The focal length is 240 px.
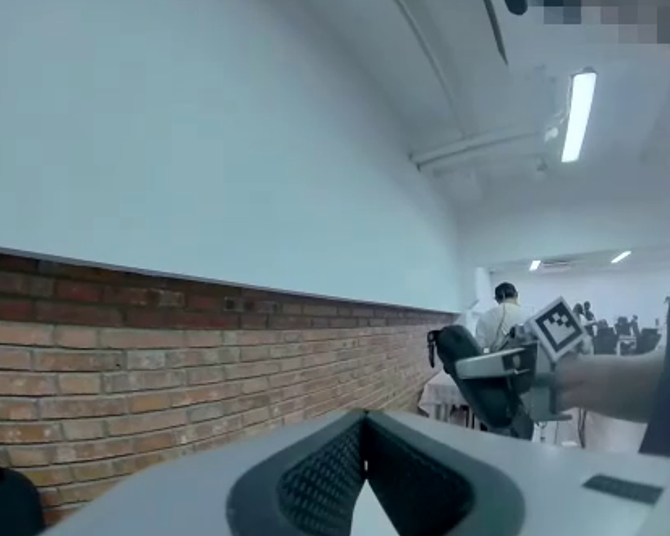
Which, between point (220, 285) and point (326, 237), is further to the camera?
point (326, 237)

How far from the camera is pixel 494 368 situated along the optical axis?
0.256 meters

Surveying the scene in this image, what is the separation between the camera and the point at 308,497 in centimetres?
6.1

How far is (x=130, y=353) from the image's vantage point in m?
0.540

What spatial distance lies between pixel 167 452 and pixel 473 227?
12.647 ft

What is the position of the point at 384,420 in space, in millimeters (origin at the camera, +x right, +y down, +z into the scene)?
(20, 63, 89)

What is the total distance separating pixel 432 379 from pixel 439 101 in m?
2.565

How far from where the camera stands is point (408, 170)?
2.020 meters

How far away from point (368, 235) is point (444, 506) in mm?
1305

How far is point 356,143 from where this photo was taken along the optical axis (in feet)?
4.511

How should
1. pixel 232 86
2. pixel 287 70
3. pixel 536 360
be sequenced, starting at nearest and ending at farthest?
pixel 536 360, pixel 232 86, pixel 287 70

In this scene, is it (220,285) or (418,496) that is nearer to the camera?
(418,496)

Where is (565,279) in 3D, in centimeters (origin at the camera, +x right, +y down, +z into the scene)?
(427.3, 10.8, 345.1)

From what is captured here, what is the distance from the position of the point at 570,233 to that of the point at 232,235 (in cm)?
381.3

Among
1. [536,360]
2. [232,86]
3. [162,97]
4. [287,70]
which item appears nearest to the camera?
[536,360]

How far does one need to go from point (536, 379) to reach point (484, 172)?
3.459 meters

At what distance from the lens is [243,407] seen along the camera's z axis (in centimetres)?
76.0

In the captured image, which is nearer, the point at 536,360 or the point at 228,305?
the point at 536,360

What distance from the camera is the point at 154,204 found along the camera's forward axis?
541 mm

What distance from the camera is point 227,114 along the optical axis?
727 mm

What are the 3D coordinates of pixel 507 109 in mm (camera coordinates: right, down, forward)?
(1585, -1560, 1814)

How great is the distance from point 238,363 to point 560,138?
3.233 metres

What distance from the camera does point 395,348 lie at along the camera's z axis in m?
1.696
